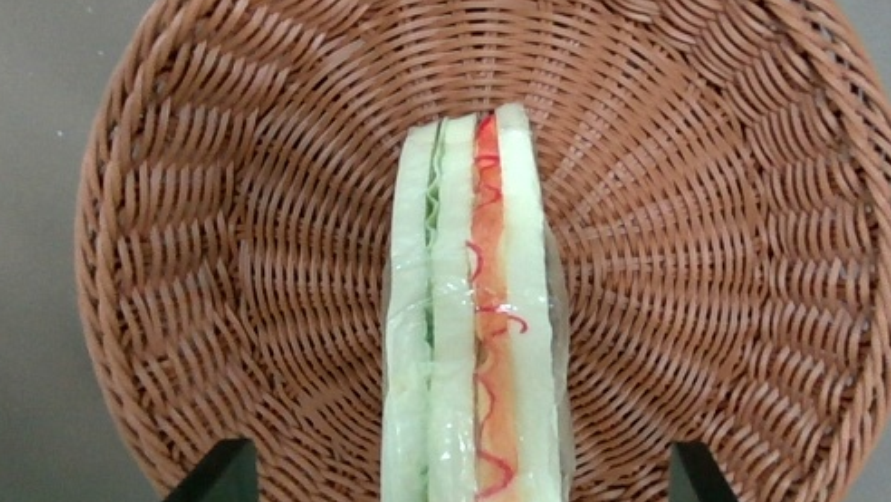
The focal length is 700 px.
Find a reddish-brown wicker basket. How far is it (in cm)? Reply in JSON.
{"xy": [716, 109], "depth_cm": 27.4}
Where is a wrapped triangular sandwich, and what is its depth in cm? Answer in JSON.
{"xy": [475, 347], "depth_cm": 20.2}
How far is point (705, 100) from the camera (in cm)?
27.2
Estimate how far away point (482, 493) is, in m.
0.182
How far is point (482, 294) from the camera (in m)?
0.210
